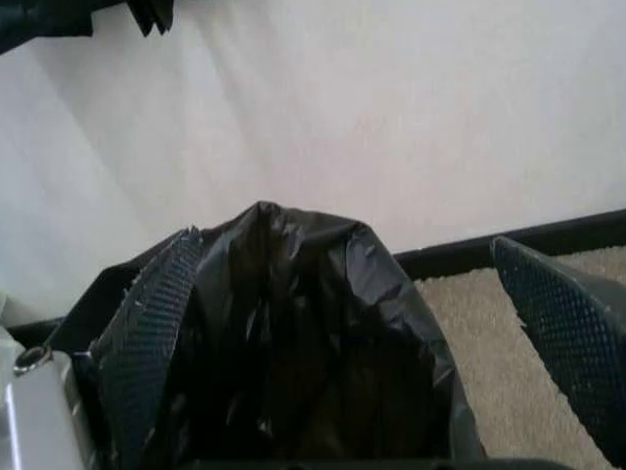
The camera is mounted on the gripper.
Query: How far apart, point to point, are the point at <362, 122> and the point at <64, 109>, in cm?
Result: 36.5
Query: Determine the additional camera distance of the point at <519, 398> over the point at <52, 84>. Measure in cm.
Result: 6.5
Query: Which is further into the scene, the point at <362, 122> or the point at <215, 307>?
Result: point at <362, 122>
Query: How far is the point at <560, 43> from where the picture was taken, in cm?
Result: 36.4
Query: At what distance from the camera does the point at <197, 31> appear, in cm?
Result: 35.3
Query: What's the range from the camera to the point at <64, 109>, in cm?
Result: 39.7
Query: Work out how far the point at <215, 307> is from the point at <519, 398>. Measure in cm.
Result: 40.8
